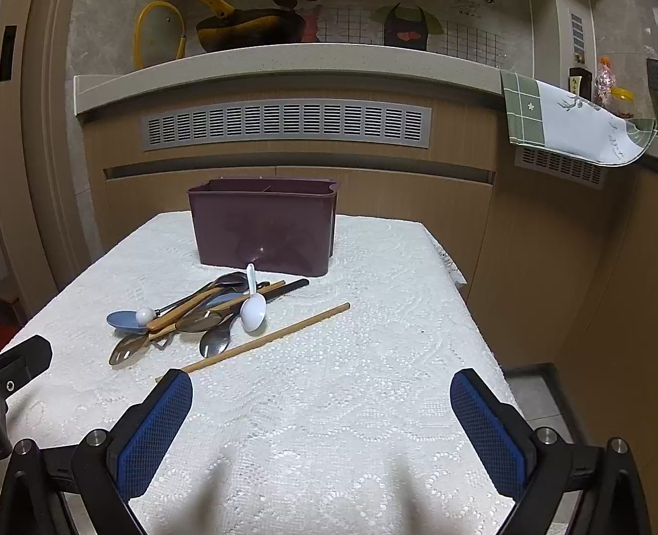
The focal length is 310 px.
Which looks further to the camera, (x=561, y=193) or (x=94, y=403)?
(x=561, y=193)

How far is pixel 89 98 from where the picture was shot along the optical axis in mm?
460

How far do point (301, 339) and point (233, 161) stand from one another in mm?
434

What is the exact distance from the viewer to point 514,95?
425mm

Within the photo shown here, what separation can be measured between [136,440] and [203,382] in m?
0.173

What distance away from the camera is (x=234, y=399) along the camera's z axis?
21.0 centimetres

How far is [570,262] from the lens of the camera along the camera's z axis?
60.0cm

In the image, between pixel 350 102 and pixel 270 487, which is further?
pixel 350 102

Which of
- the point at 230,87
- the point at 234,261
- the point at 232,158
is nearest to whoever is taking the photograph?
the point at 234,261

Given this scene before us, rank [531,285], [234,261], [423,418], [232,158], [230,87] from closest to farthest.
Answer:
[423,418], [234,261], [230,87], [232,158], [531,285]

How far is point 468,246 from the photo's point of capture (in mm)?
607

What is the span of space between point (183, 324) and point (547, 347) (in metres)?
0.943

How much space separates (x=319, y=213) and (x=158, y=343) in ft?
0.717

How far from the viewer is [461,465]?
0.161 metres

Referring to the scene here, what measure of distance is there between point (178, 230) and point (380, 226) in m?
0.370

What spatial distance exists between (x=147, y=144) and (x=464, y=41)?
3.587 feet

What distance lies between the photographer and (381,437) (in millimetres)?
186

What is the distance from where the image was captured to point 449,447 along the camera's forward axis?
0.175 metres

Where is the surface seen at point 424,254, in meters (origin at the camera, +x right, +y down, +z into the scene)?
(0.144, -0.020, 0.449)

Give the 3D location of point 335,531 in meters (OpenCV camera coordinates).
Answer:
(0.005, 0.148, 0.125)

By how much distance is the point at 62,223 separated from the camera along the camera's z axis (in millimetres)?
505

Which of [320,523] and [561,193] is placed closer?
[320,523]

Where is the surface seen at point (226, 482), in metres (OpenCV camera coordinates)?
(-0.063, 0.132, 0.148)
